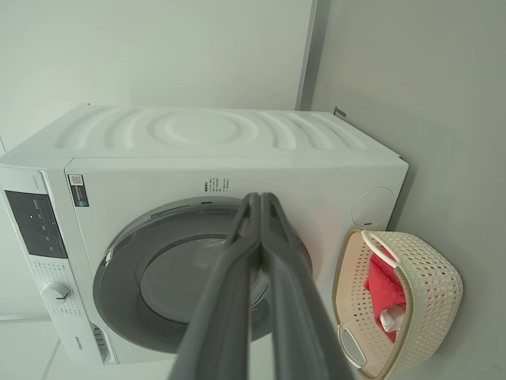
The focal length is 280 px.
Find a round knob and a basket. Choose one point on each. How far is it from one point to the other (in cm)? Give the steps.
Round knob: at (56, 291), depth ≈ 52.4 cm
Basket: at (354, 312), depth ≈ 62.7 cm
Offset across the image ≈ 61.4 cm
Depth offset = 62.7 - 52.4 = 10.3 cm
Straight-line distance = √(offset across the image² + depth offset²) = √(61.4² + 10.3²) = 62.3 cm
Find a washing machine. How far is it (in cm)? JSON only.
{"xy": [126, 182], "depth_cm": 45.9}
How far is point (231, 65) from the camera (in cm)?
99.8
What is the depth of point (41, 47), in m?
0.867
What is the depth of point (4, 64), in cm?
86.8
